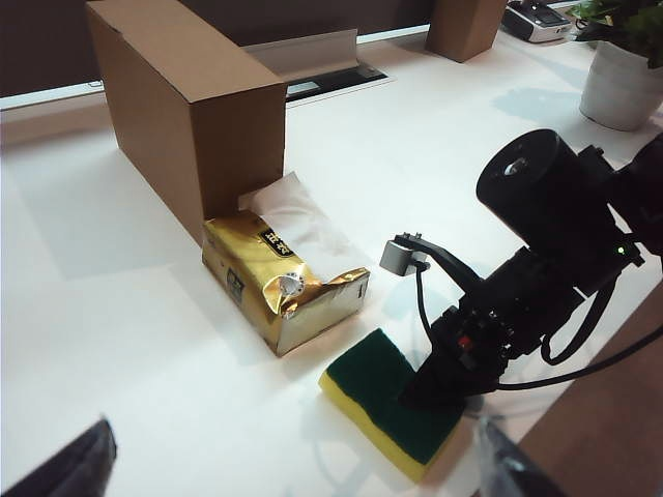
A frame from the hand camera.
### How far is pixel x=179, y=195 from where the picture was taken?
[A] 9.9 inches
[B] 18.8 inches
[C] 35.6 inches
[D] 67.4 inches
[B]

### Which has the larger depth value, pixel x=257, y=235 or pixel x=337, y=433?
[A] pixel x=337, y=433
[B] pixel x=257, y=235
[B]

### Checking: how far is pixel x=333, y=152 from my camera right now?
[A] 26.3 inches
[B] 37.4 inches
[A]

